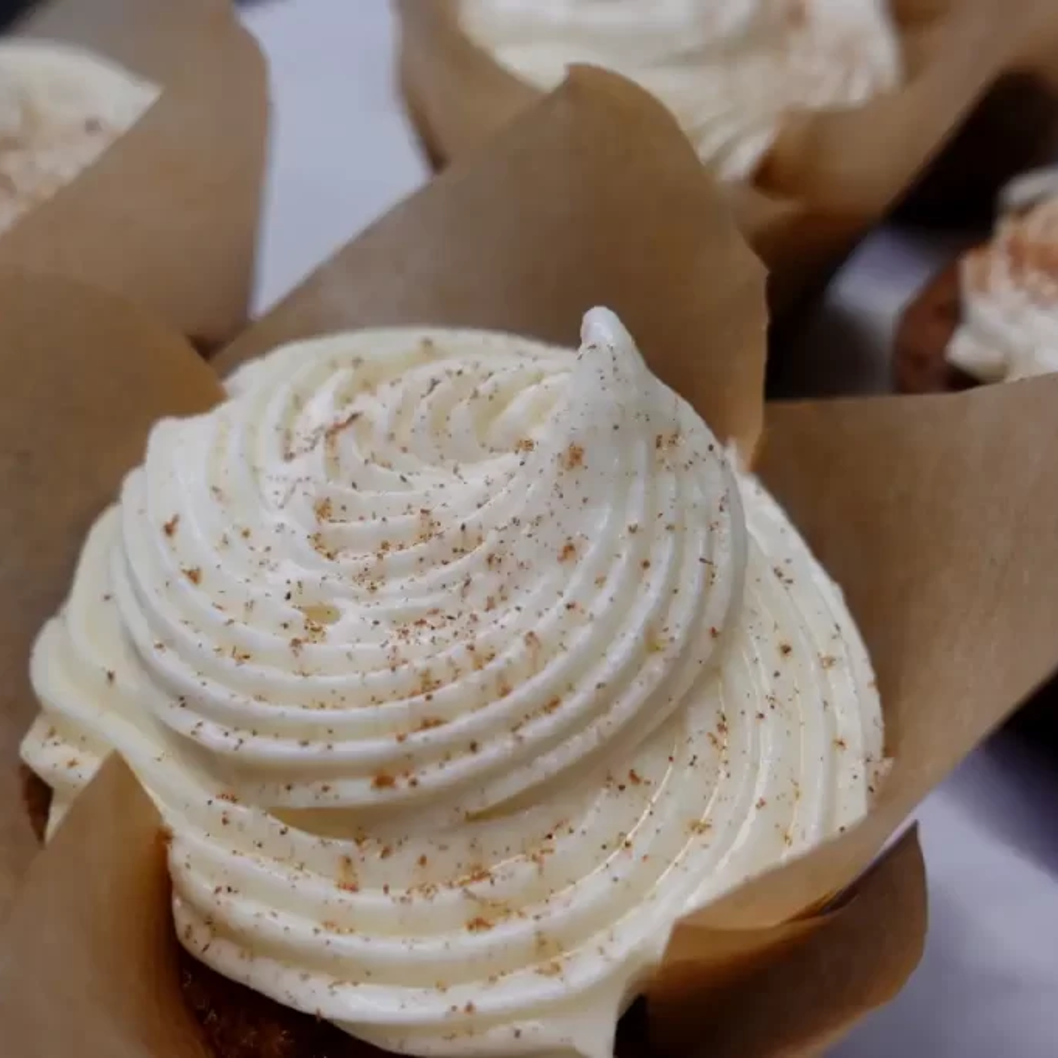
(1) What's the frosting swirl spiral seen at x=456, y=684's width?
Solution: 0.068 m.
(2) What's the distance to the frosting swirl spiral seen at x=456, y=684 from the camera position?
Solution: 0.162 m.
